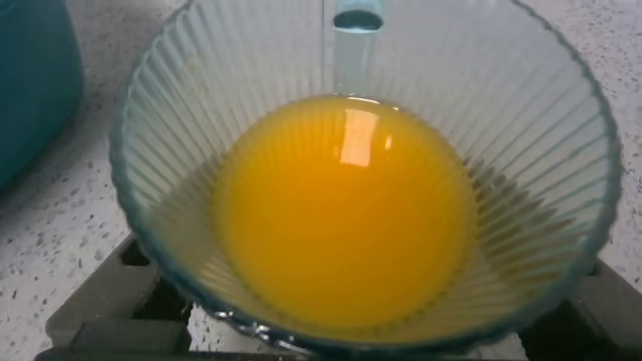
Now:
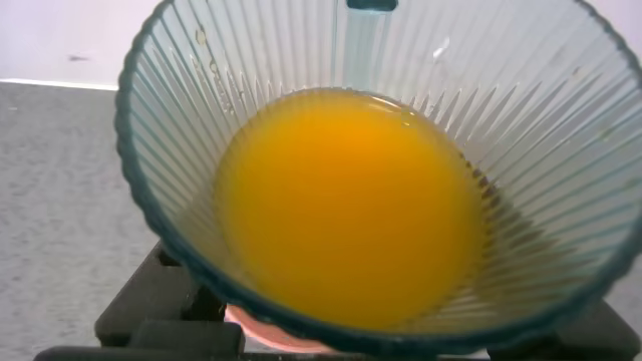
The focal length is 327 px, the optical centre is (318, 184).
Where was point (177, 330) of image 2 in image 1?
on the gripper
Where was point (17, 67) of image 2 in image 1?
out of view
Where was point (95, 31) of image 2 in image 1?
out of view
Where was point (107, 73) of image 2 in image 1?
out of view
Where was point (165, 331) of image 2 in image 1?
on the gripper
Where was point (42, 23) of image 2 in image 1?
out of view
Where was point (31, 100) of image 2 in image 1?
out of view
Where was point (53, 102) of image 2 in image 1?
out of view
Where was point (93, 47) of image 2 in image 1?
out of view
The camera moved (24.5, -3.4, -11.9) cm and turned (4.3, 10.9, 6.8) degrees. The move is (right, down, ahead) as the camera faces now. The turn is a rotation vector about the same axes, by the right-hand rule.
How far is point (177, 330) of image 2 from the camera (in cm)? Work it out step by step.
Same point in image 1: it moves with the camera, so can't triangulate
Depth by eye ≈ 6.4 cm
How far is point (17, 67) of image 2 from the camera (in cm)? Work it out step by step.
Same point in image 1: out of view, so can't triangulate
Depth by eye ≈ 36.4 cm
